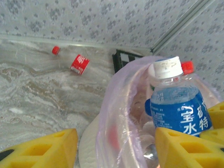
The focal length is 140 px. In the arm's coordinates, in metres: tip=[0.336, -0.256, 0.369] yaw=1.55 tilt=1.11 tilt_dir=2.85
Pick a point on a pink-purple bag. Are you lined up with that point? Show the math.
Pink-purple bag: pixel (115, 105)
Going straight down, the gripper lands at: (52, 165)
Gap right in the picture ~ 0.027 m
Gap up in the picture ~ 0.050 m
Picture right, in the arm's axes = (cos(yaw), sin(yaw)) = (cos(1.55), sin(1.55)) = (0.021, 1.000)
Picture up, in the arm's axes = (-sin(yaw), cos(yaw)) = (-1.000, 0.021)
Move = gap right * picture right + gap up * picture up = 0.027 * (0.021, 1.000) + 0.050 * (-1.000, 0.021) = (-0.049, 0.028) m
Target = tip + move = (0.336, -0.256) + (-0.049, 0.028) = (0.287, -0.228) m
Distance to move = sqrt((-0.049)**2 + 0.028**2) = 0.056 m
Lined up (within 0.02 m)? 0.056 >= 0.02, so no
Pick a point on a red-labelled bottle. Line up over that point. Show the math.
Red-labelled bottle: pixel (75, 63)
Going straight down, the gripper lands at: (52, 165)
Gap right in the picture ~ -0.002 m
Gap up in the picture ~ 0.301 m
Picture right, in the arm's axes = (cos(yaw), sin(yaw)) = (cos(1.55), sin(1.55)) = (0.021, 1.000)
Picture up, in the arm's axes = (-sin(yaw), cos(yaw)) = (-1.000, 0.021)
Move = gap right * picture right + gap up * picture up = -0.002 * (0.021, 1.000) + 0.301 * (-1.000, 0.021) = (-0.301, 0.004) m
Target = tip + move = (0.336, -0.256) + (-0.301, 0.004) = (0.035, -0.252) m
Distance to move = sqrt((-0.301)**2 + 0.004**2) = 0.301 m
Lined up to begin with (within 0.02 m)? 0.301 >= 0.02, so no
